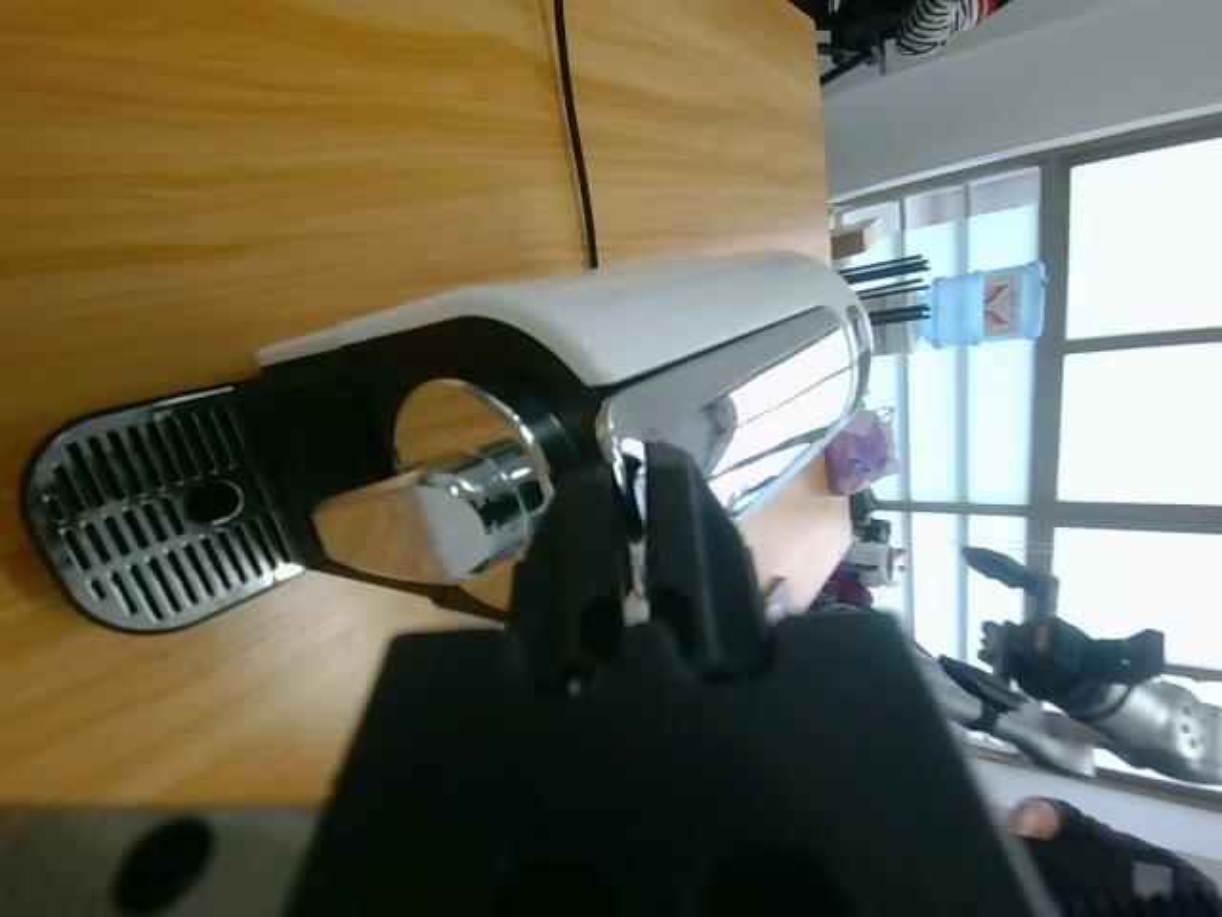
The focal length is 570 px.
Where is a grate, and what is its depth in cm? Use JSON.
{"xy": [155, 520], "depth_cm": 20.8}
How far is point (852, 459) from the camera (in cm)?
79.1
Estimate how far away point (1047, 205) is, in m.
1.488
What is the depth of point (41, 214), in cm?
19.4
